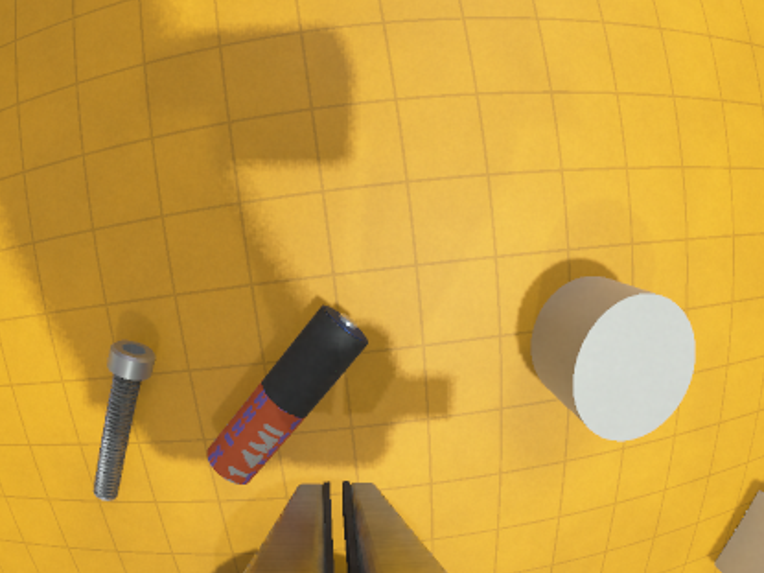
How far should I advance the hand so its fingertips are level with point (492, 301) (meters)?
Approximately 0.02 meters.
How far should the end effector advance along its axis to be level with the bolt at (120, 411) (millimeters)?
Approximately 15 millimeters.
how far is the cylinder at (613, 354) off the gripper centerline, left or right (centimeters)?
Right 6 centimeters.
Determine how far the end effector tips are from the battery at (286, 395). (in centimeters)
Approximately 3 centimeters.
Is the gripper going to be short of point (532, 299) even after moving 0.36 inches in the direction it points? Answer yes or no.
Yes.
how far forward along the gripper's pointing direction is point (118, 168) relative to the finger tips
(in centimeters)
Approximately 3 centimeters.
